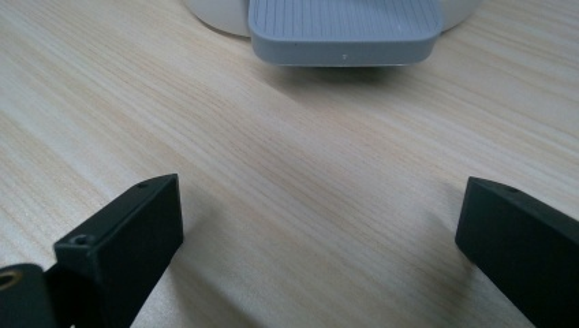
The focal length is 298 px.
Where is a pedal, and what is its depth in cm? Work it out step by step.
Pixel: (344, 30)
Opposite edges: (250, 33), (439, 33)
Size in pixels = 439 - 250 = 189 px
Actual size: about 6.2 cm
Distance from the camera = focal length * actual size / size in pixels = 298 * 6.2 / 189 = 9.8 cm
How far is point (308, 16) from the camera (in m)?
0.102
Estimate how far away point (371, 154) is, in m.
0.113
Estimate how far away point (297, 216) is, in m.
0.102
